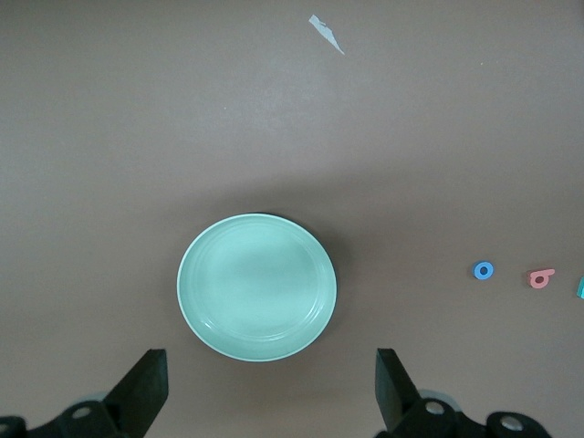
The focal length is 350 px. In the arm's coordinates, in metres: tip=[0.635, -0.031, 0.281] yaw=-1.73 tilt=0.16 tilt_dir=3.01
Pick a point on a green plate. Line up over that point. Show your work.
Green plate: pixel (256, 285)
Going straight down, the gripper lands at: (284, 218)
Offset right in the picture: about -0.040 m
Offset up in the picture: about -0.092 m
Picture right, in the arm's axes = (cos(yaw), sin(yaw)) = (cos(-1.73), sin(-1.73)) = (-0.159, -0.987)
Picture up, in the arm's axes = (-sin(yaw), cos(yaw)) = (0.987, -0.159)
Move = offset right * picture right + offset up * picture up = -0.040 * (-0.159, -0.987) + (-0.092) * (0.987, -0.159) = (-0.084, 0.054) m
Goal = tip + move = (0.635, -0.031) + (-0.084, 0.054) = (0.551, 0.023) m
Distance to move = sqrt((-0.084)^2 + 0.054^2) = 0.100 m
Lined up before moving (within 0.02 m)? 0.100 >= 0.02, so no
